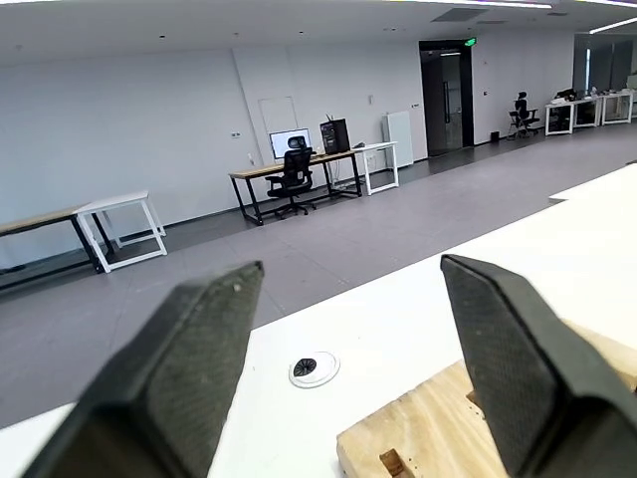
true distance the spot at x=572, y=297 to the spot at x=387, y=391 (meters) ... 0.28
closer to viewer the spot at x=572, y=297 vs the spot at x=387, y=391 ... spot at x=387, y=391
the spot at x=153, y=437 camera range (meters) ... 0.05
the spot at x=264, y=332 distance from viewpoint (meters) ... 0.44
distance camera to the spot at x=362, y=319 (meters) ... 0.43
